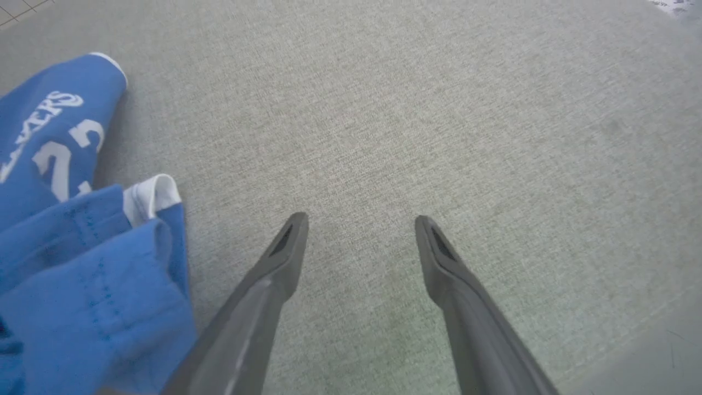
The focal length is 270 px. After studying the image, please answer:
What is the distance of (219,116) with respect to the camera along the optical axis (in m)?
0.141

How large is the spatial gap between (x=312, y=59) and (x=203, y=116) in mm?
67

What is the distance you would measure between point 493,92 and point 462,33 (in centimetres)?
4.4

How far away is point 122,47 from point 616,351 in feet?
1.001

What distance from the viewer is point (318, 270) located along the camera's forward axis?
112mm

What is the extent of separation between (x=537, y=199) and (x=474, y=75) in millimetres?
71

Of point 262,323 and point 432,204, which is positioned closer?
point 262,323

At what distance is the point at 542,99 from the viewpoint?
13.1cm

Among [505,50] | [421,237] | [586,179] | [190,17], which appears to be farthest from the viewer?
[190,17]

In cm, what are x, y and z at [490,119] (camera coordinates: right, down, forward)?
(6.6, -3.7, 12.9)

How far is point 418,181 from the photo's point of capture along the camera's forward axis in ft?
0.396

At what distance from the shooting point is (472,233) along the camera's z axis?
0.365 feet

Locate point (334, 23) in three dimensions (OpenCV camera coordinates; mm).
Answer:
(-10, -104, 161)

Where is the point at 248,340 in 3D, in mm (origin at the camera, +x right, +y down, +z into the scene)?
(-24, 34, 63)

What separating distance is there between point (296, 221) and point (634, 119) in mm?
161

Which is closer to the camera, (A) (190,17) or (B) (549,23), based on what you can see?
(B) (549,23)

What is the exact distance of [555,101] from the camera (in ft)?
0.426

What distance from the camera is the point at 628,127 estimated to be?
121 millimetres

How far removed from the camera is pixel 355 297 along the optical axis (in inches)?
4.20

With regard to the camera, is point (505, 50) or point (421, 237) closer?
point (421, 237)

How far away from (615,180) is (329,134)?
12.8cm

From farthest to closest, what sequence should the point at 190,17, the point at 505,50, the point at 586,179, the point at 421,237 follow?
the point at 190,17 > the point at 505,50 > the point at 586,179 > the point at 421,237

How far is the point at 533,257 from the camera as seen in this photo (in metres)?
0.105
